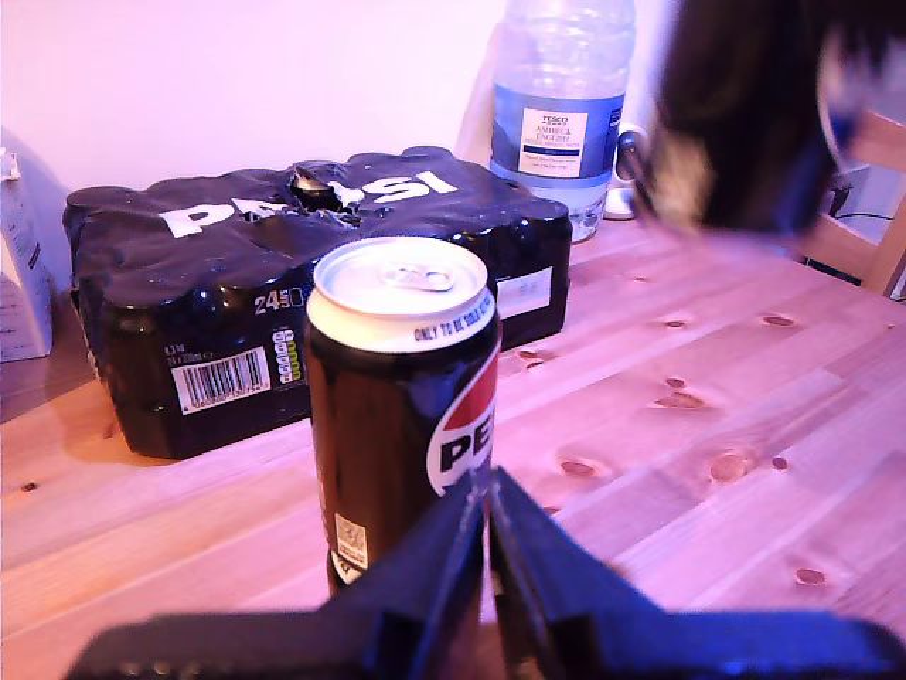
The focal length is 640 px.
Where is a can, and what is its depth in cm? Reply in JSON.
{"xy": [401, 347], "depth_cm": 17.8}
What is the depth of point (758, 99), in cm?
17.3
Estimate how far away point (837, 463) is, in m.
0.475
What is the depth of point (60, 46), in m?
0.532
